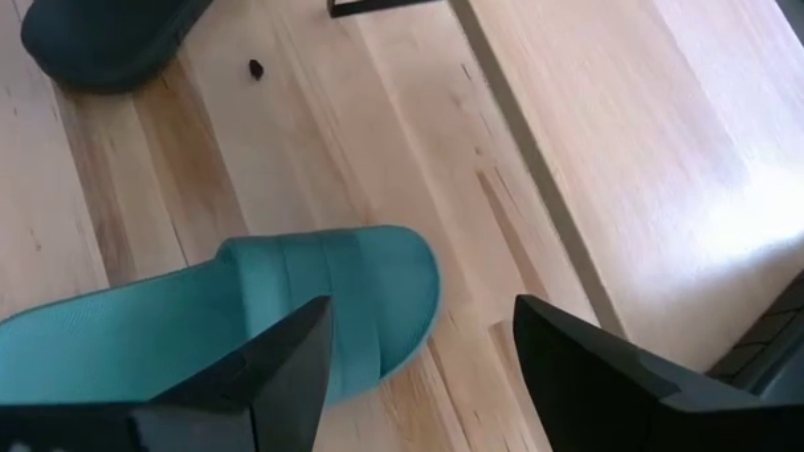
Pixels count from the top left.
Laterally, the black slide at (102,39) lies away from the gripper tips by 8 inches to the left.
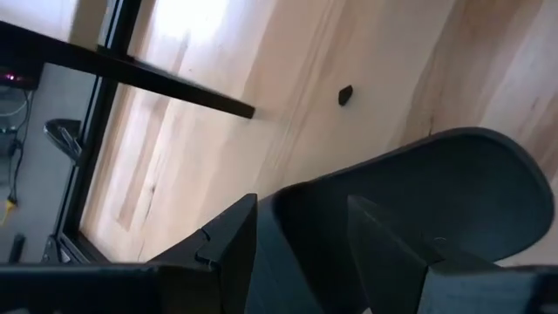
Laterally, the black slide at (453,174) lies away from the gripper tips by 4 inches to the right.
